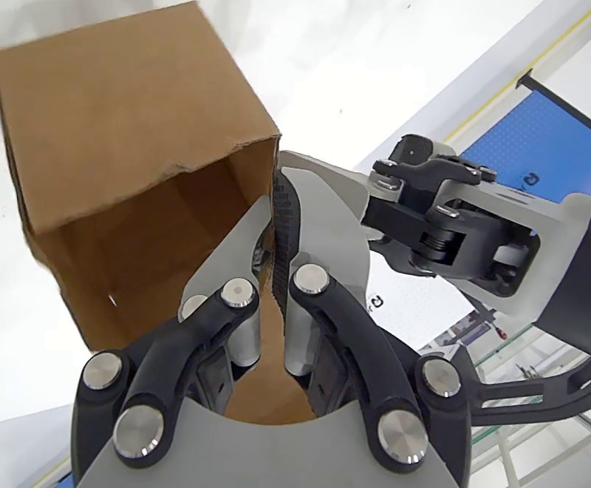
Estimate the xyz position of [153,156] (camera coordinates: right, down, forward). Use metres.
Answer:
(-0.048, -0.027, 0.111)

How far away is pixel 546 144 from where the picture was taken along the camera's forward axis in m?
2.520

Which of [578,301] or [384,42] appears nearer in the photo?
[578,301]

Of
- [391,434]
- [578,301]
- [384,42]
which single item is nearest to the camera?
[391,434]

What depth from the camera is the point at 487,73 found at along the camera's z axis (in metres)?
2.146

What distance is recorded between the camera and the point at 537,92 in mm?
2547

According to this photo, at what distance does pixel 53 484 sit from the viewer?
3.690m

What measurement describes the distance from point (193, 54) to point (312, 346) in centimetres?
11.0

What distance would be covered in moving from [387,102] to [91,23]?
0.318 m

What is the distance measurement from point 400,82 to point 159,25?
12.50 inches

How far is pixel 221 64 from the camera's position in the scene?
4.86 inches

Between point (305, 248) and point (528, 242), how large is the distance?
8.3 cm

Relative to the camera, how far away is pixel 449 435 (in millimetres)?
67

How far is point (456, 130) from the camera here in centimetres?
260.9

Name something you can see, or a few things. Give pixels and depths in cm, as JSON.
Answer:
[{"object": "brown carton", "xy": [128, 99], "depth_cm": 11.3}]

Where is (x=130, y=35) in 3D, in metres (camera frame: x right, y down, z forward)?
(-0.066, -0.079, 0.124)

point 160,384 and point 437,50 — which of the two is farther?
point 437,50

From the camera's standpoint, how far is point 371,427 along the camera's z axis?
64 millimetres
